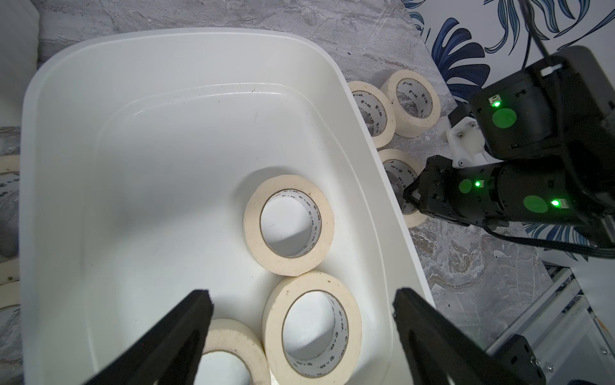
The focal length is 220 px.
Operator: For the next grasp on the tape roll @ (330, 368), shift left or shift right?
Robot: right
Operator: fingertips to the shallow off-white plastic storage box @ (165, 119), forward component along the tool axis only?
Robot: 237 millimeters
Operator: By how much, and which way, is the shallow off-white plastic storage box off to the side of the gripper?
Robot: 189 millimeters to the left
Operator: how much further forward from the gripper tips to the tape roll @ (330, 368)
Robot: 66 millimeters
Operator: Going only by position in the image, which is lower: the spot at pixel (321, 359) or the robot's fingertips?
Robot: the spot at pixel (321, 359)
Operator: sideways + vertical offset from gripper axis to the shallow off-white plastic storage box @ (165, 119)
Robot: 189 millimeters to the left, then 24 millimeters up
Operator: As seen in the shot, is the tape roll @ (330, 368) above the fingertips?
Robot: no
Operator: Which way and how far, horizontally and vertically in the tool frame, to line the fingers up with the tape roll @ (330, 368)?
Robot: 31 millimeters to the right, then 199 millimeters down
